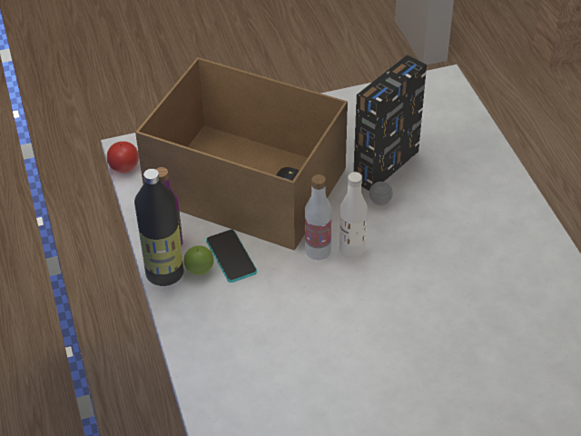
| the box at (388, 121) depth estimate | 269 cm |
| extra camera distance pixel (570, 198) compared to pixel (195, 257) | 132 cm |
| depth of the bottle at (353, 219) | 257 cm |
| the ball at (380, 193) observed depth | 274 cm |
